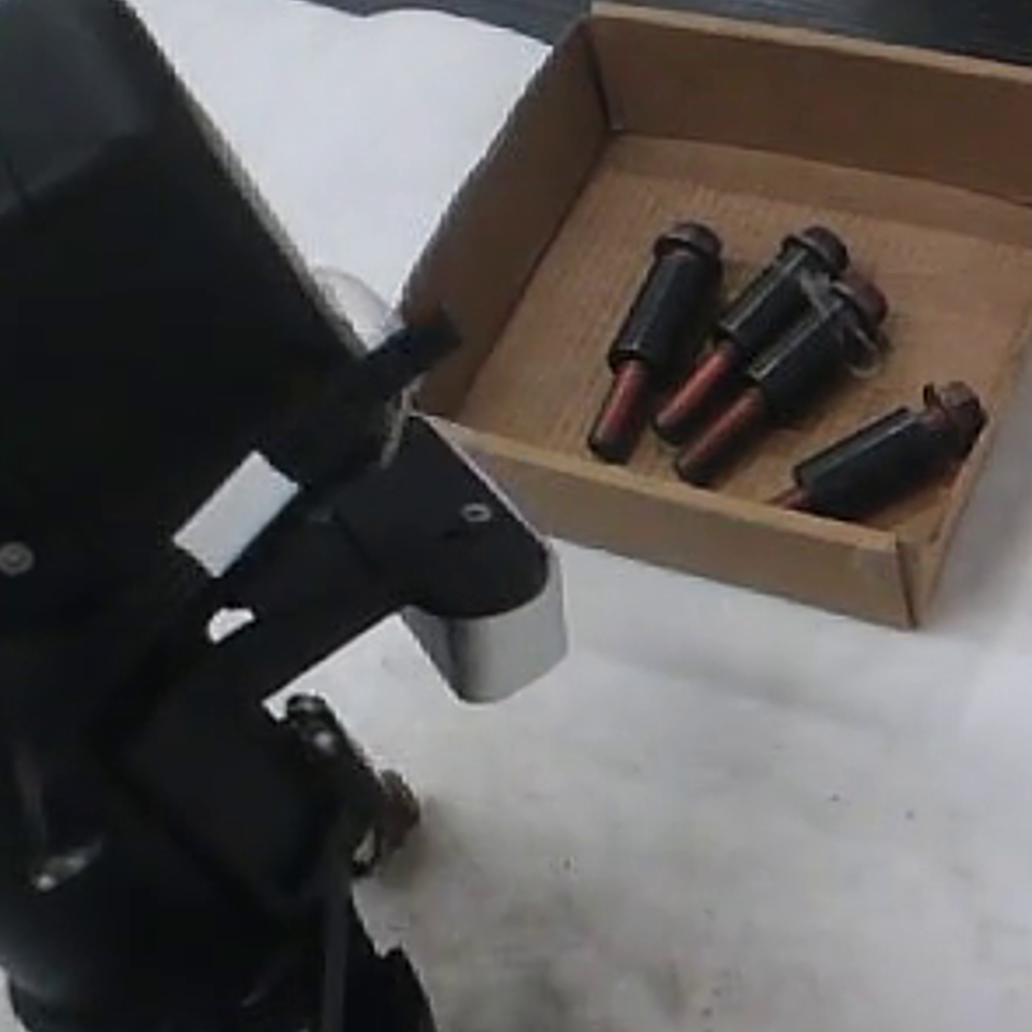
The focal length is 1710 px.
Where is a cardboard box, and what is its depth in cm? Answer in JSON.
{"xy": [956, 169], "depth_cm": 48.5}
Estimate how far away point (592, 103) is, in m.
0.508
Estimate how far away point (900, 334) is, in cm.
47.2
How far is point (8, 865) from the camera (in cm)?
25.0
